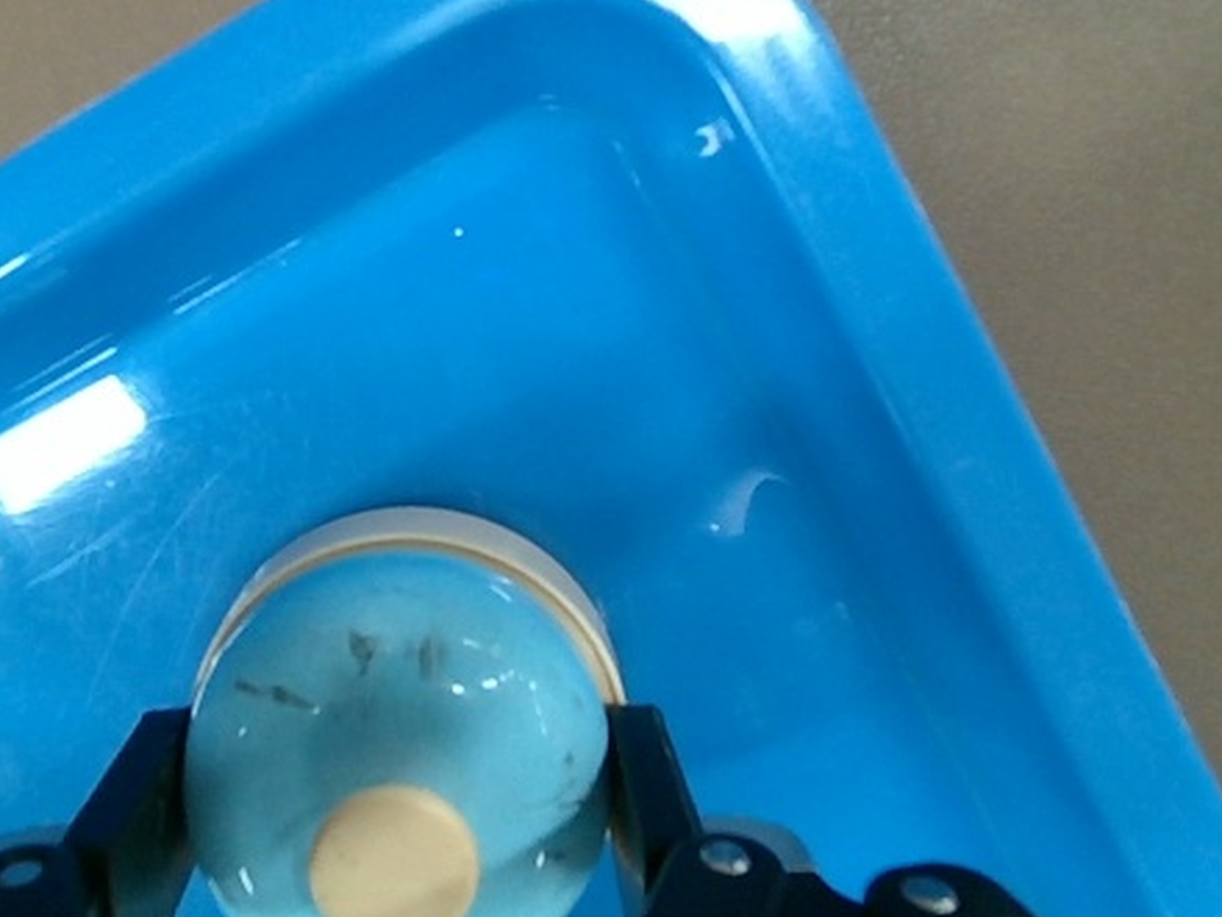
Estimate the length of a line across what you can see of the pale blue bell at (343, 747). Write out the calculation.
True size ≈ 5.4 cm
Opposite edges: (189, 732), (607, 774)
Size in pixels = sqrt((607 - 189)^2 + (774 - 732)^2) = 420 px
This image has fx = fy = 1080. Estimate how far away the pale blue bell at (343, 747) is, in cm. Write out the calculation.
Depth = focal length * true size / size in pixels = 1080 * 5.4 / 420 = 13.9 cm
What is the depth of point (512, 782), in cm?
13.1
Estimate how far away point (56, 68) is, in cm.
16.0
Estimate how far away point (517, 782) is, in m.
0.131
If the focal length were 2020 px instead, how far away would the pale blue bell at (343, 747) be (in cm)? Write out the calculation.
Depth = focal length * true size / size in pixels = 2020 * 5.4 / 420 = 26.0 cm
